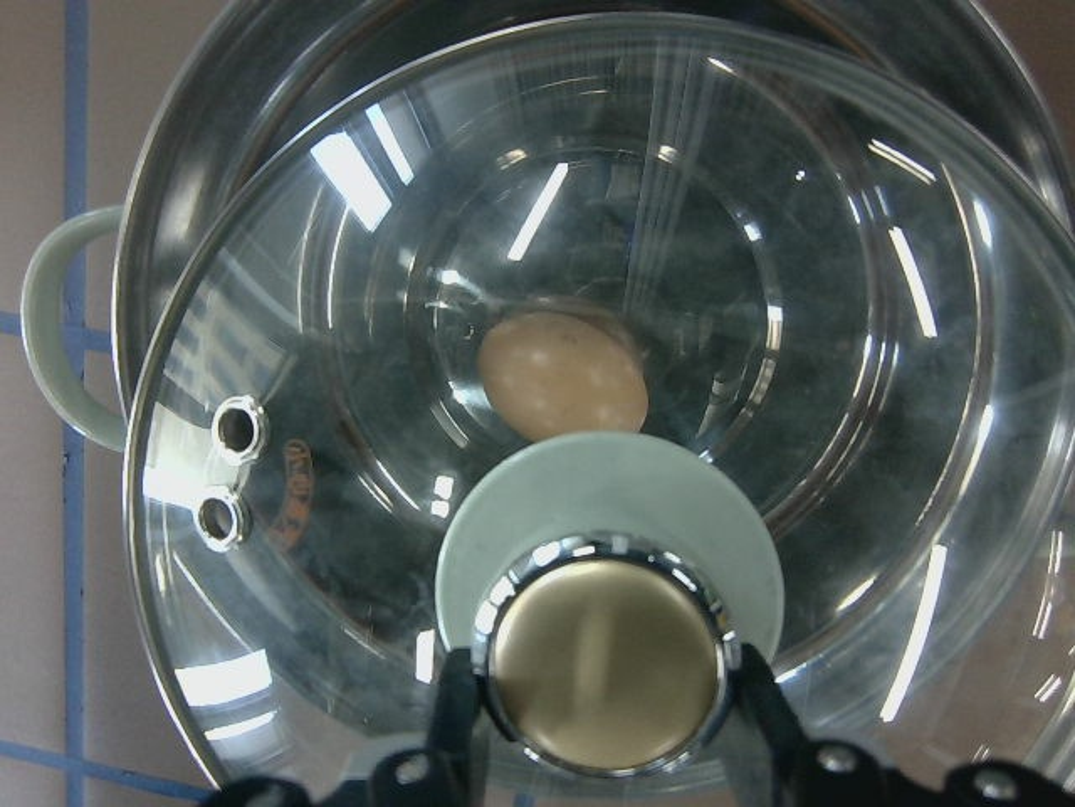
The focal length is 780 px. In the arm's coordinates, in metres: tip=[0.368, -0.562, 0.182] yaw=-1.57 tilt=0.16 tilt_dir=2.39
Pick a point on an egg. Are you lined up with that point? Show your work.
Egg: at (558, 374)
Spot straight below the gripper: (600, 690)
Offset right in the image ≈ -0.018 m
Offset up in the image ≈ 0.046 m
Image right, in the arm's axes = (cos(yaw), sin(yaw)) = (cos(-1.57), sin(-1.57)) = (0.001, -1.000)
Image up, in the arm's axes = (-sin(yaw), cos(yaw)) = (1.000, 0.001)
Move = offset right · image right + offset up · image up = -0.018 · (0.001, -1.000) + 0.046 · (1.000, 0.001) = (0.046, 0.018) m
Target = tip + move = (0.368, -0.562) + (0.046, 0.018) = (0.414, -0.544) m
Length of the move = √(0.046² + 0.018²) = 0.049 m
Lined up (within 0.02 m)? 0.049 ≥ 0.02, so no
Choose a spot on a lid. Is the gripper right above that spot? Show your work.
Lid: at (741, 231)
Spot straight below the gripper: (600, 690)
Offset right in the image ≈ 0.043 m
Offset up in the image ≈ 0.091 m
Image right, in the arm's axes = (cos(yaw), sin(yaw)) = (cos(-1.57), sin(-1.57)) = (0.001, -1.000)
Image up, in the arm's axes = (-sin(yaw), cos(yaw)) = (1.000, 0.001)
Move = offset right · image right + offset up · image up = 0.043 · (0.001, -1.000) + 0.091 · (1.000, 0.001) = (0.091, -0.043) m
Target = tip + move = (0.368, -0.562) + (0.091, -0.043) = (0.459, -0.605) m
Length of the move = √(0.091² + (-0.043)²) = 0.101 m
Lined up (within 0.02 m)? 0.101 ≥ 0.02, so no
